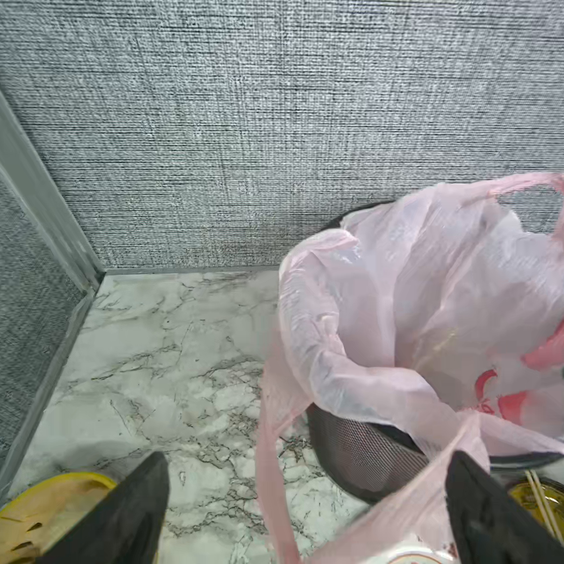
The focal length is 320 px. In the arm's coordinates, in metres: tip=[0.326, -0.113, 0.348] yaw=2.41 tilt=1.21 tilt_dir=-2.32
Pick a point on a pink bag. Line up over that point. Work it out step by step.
Pink bag: at (442, 335)
Where the gripper would land: (286, 558)
Error right in the picture ≈ 0.173 m
Error up in the picture ≈ 0.179 m
Picture right, in the arm's axes = (cos(yaw), sin(yaw)) = (cos(2.41), sin(2.41)) = (-0.744, 0.668)
Picture up, in the arm's axes = (-sin(yaw), cos(yaw)) = (-0.668, -0.744)
Move = error right × picture right + error up × picture up = 0.173 × (-0.744, 0.668) + 0.179 × (-0.668, -0.744) = (-0.248, -0.018) m
Goal = tip + move = (0.326, -0.113) + (-0.248, -0.018) = (0.078, -0.131) m
Distance to move = √((-0.248)² + (-0.018)²) = 0.249 m
Lined up before moving (within 0.02 m)? 0.249 ≥ 0.02, so no
